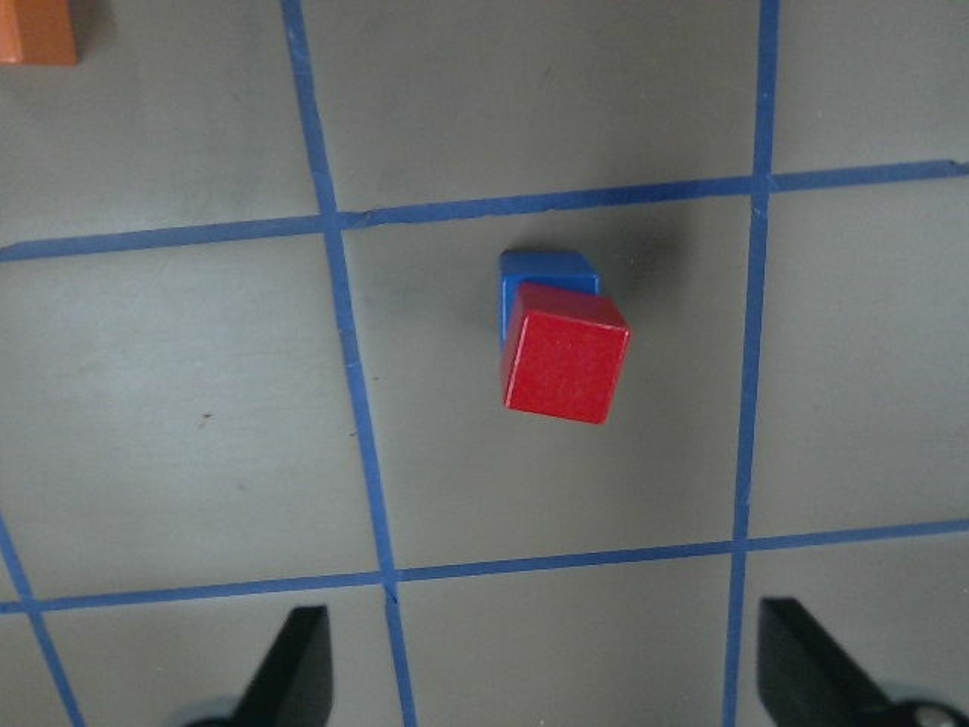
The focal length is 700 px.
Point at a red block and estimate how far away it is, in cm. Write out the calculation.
Position in the image: (563, 355)
Endpoints: (552, 415), (576, 293)
Span in the image = √((576 - 552)² + (415 - 293)²) = 124 px
Actual span ≈ 6.0 cm
Distance = focal length × actual span / span in the image = 700 × 6.0 / 124 = 33.9 cm
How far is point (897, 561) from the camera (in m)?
0.486
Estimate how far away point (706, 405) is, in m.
0.437
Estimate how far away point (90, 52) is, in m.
0.352
